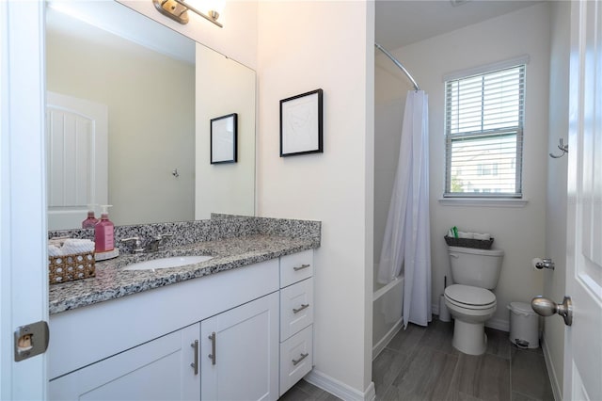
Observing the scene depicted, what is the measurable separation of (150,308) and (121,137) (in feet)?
2.91

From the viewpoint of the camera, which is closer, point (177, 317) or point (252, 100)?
point (177, 317)

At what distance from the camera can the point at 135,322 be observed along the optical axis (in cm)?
84

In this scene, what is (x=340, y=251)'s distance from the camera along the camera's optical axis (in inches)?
59.6

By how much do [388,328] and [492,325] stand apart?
1.01m

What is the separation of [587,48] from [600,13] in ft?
0.28

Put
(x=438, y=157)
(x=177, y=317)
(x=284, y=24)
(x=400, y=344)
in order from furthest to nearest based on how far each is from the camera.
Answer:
(x=438, y=157) > (x=400, y=344) > (x=284, y=24) > (x=177, y=317)

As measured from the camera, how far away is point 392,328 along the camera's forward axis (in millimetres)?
2184

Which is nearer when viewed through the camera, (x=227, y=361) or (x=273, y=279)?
(x=227, y=361)

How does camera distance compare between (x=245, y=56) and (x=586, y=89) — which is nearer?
(x=586, y=89)

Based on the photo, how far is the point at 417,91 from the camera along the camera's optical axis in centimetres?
237

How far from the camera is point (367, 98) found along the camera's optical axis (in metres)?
1.42

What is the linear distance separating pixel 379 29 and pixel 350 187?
1935 millimetres

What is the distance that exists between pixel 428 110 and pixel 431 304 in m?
1.90

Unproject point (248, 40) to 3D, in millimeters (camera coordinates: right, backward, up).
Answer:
(-363, -1836, 1114)

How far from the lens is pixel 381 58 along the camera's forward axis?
287cm

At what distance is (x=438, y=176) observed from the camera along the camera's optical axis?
102 inches

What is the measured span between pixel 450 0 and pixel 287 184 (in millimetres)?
1994

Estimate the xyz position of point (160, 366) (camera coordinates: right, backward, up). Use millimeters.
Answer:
(-482, -905, -569)

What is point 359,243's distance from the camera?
56.7 inches

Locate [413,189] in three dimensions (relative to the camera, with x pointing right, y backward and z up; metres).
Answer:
(0.99, -2.33, 0.10)

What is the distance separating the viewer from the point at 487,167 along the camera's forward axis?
2396 mm

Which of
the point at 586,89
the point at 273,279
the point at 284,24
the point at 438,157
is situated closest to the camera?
the point at 586,89
